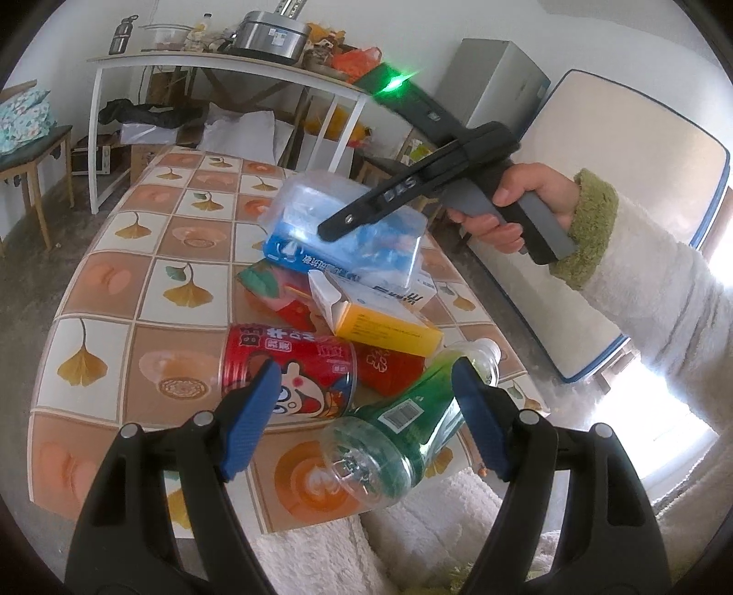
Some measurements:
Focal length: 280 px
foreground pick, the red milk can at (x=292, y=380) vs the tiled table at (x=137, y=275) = The red milk can.
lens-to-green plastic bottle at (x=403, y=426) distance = 15.6 centimetres.
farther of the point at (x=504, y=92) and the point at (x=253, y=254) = The point at (x=504, y=92).
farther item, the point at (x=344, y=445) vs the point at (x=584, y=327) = The point at (x=584, y=327).
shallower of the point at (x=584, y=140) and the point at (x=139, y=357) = The point at (x=139, y=357).
